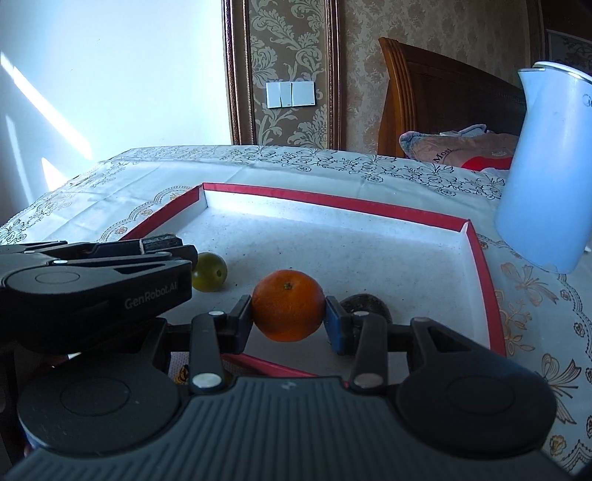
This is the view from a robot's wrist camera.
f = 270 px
Say which is nearer to the lens: the green fruit near column 209, row 272 or the orange near column 288, row 310.
=> the orange
Where along the depth axis is the red tray near column 481, row 259, counting from the camera (mm)?
=> 191 millimetres
Estimate the true distance between the red tray near column 481, row 259 and the green fruit near column 209, row 272. (Unit: mm)
=> 225 millimetres
Work out how far the dark fruit near column 366, row 302 is from the camera's viewpoint. (Unit: mm)
=> 172 millimetres
Depth check: which is nearer the camera, point column 512, row 333 or point column 99, row 164?
=> point column 512, row 333
